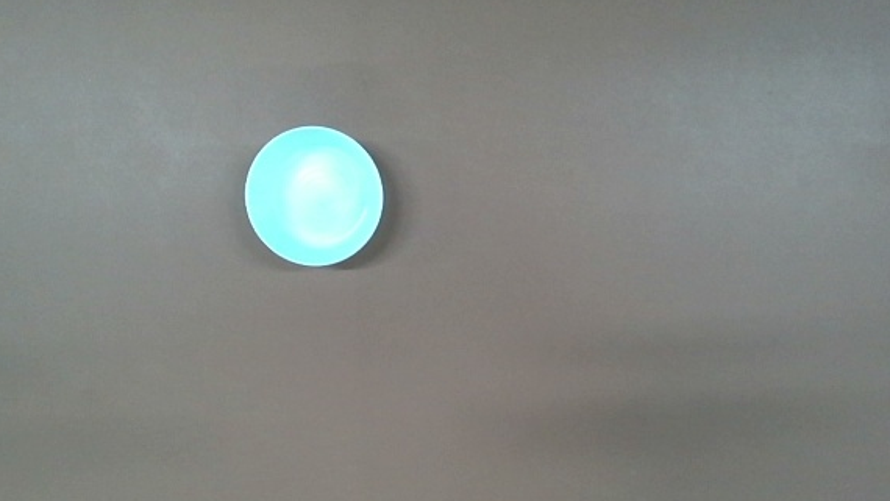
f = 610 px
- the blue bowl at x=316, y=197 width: 12 cm
